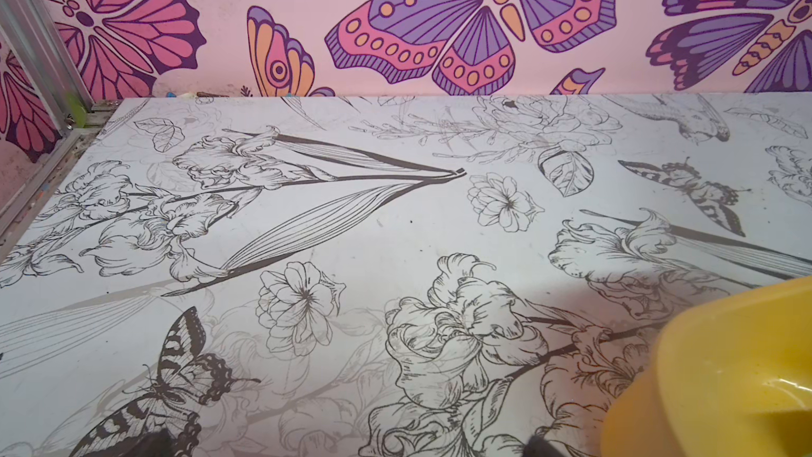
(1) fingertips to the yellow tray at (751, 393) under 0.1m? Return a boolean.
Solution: false
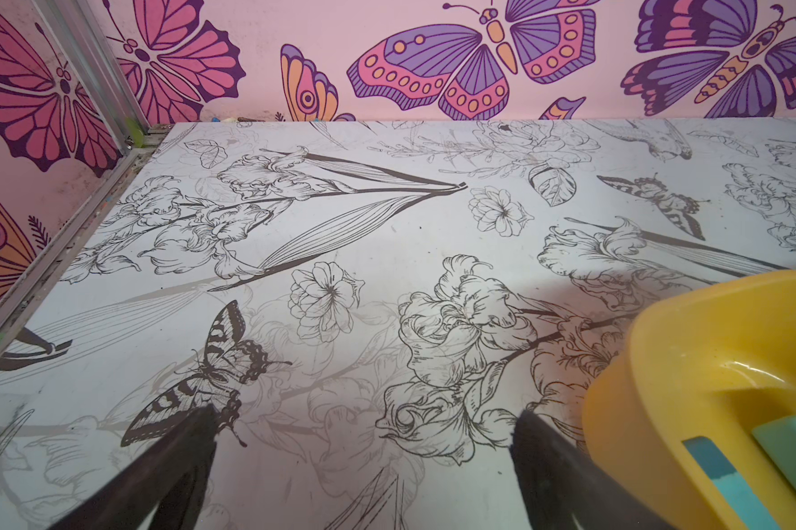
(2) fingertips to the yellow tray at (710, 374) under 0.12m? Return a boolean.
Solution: false
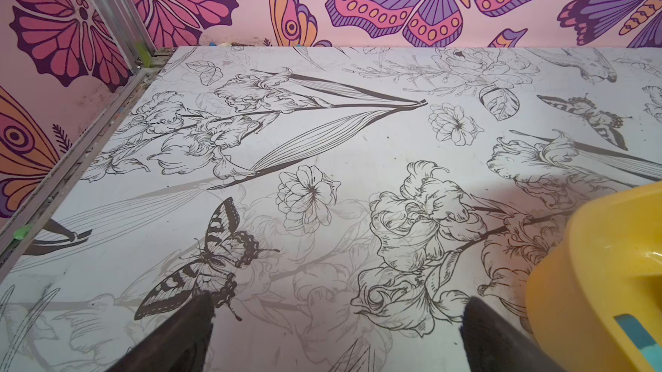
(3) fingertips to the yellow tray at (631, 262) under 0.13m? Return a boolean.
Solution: false
